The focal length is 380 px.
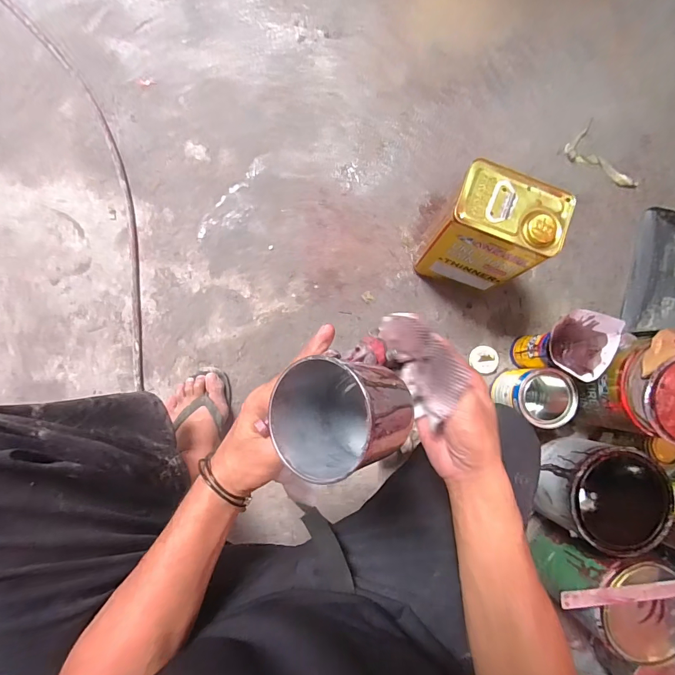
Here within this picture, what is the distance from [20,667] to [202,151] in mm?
790

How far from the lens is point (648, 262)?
786mm

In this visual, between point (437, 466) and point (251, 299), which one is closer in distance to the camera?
point (437, 466)

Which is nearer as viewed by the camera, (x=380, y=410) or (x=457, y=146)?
(x=380, y=410)

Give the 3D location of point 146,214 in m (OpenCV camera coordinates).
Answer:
(-0.371, -0.236, 0.774)

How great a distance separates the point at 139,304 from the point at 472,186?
0.635m

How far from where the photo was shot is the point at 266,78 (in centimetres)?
79.1

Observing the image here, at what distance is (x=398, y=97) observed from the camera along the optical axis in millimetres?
807

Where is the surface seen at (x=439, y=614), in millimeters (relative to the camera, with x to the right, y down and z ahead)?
(112, 303, 385)

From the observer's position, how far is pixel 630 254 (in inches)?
31.22

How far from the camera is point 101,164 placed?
0.768 m

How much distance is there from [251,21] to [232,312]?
0.566 meters

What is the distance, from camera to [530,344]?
707mm

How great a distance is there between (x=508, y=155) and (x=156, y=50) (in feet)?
2.387

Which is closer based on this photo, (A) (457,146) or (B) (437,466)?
(B) (437,466)

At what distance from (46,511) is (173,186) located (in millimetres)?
655

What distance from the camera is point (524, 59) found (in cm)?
82.0

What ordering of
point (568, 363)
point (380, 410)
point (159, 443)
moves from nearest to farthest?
point (380, 410)
point (159, 443)
point (568, 363)

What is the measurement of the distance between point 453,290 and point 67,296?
76.1 cm

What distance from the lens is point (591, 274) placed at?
0.798 metres

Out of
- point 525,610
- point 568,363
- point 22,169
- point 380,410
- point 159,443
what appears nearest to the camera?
point 380,410

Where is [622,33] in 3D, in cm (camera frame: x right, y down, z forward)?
(60.7, -63.8, 83.4)

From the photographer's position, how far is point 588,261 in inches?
31.46
